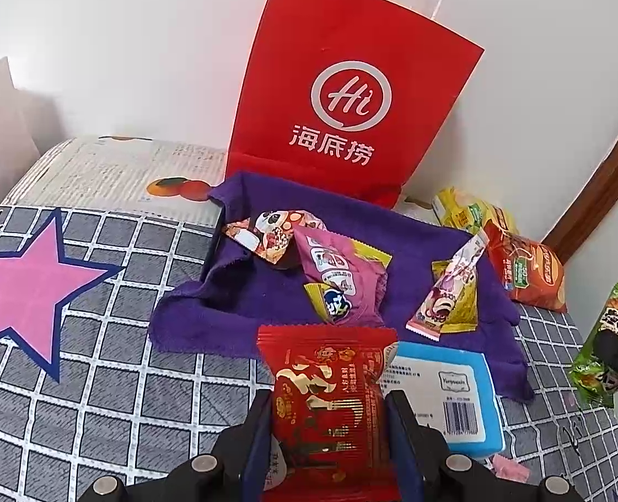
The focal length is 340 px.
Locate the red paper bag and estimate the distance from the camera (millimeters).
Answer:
(336, 96), 331 millimeters

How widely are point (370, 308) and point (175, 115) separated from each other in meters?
0.388

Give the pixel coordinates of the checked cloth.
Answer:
(60, 426)

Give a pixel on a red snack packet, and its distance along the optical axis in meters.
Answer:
(328, 421), 0.096 meters

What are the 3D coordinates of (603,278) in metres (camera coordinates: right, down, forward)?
(0.609, 0.023, 0.507)

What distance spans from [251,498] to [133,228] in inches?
11.93

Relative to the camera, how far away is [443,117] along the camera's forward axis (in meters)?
0.346

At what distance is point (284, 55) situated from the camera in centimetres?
29.9

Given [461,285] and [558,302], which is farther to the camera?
[558,302]

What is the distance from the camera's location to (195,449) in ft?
0.612

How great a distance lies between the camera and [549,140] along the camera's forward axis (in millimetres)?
483

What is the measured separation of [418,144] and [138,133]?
391 millimetres

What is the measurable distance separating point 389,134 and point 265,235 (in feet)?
0.610

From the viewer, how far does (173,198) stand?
36.9 cm

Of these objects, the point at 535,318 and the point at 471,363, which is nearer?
the point at 471,363

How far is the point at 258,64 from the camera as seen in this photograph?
305 millimetres

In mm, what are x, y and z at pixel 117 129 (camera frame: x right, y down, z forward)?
(-287, -196, 433)

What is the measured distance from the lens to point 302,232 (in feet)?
0.915

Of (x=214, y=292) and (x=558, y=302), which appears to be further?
(x=558, y=302)

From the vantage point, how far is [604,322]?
149mm
